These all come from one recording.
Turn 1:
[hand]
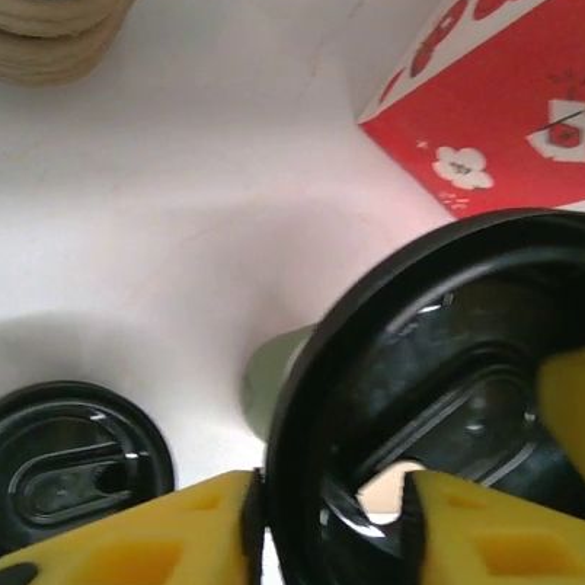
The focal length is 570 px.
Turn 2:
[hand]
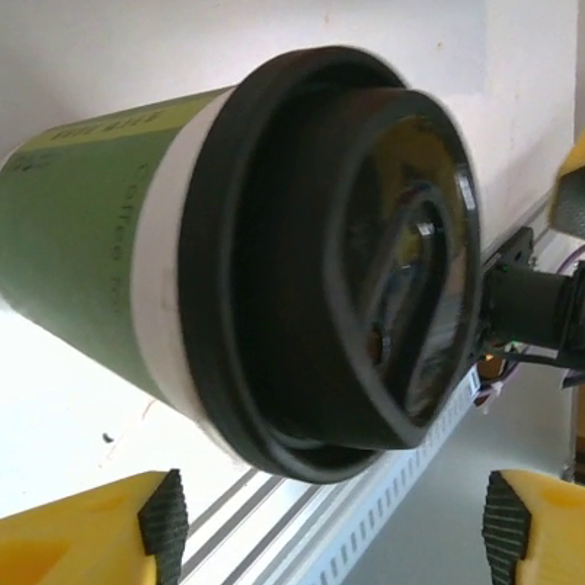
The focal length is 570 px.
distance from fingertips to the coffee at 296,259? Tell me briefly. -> Close to 40 millimetres.
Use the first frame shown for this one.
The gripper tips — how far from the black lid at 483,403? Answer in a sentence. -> I estimate 41 millimetres.
